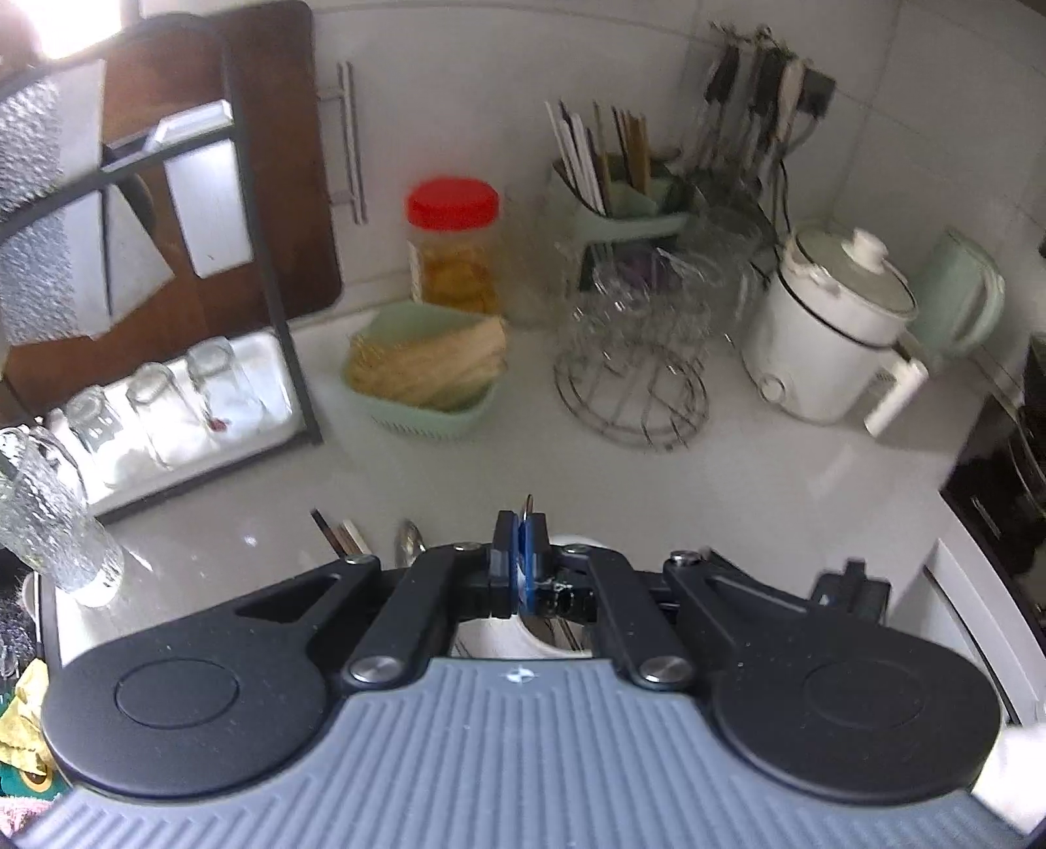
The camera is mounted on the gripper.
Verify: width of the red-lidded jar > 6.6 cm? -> yes
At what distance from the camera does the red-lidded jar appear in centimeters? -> 41.9 cm
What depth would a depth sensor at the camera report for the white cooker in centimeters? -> 40.6 cm
